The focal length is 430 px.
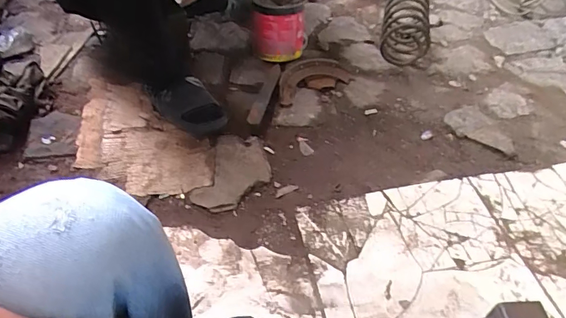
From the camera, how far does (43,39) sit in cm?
120.0

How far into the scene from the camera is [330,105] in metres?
1.11

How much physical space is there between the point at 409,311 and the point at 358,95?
23.21 inches

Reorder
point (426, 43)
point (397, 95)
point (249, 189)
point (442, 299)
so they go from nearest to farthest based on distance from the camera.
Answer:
point (442, 299), point (249, 189), point (397, 95), point (426, 43)

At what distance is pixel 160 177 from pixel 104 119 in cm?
23.3

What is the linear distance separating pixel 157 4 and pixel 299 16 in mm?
432

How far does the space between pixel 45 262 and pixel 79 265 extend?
0.064 ft

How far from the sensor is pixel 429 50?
123.2 centimetres

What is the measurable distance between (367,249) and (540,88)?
729 millimetres

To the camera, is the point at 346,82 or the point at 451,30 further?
the point at 451,30

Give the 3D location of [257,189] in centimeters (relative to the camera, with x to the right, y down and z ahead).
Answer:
(-5.4, 6.6, 91.1)

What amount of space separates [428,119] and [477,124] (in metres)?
0.11

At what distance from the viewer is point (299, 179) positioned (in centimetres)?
94.1

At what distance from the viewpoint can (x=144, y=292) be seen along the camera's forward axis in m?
0.32

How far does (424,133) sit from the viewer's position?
1043 millimetres

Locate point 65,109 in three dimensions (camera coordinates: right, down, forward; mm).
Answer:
(-533, -122, 1035)

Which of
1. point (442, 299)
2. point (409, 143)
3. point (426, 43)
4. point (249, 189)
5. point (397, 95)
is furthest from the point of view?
point (426, 43)

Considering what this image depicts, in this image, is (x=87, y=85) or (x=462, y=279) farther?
(x=87, y=85)

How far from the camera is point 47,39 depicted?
1.20m

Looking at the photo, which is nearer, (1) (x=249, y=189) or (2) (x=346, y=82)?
(1) (x=249, y=189)

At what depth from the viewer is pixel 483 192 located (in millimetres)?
923

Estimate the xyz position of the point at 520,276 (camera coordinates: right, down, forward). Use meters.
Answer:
(0.434, 0.215, 0.784)

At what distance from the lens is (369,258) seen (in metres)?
0.81
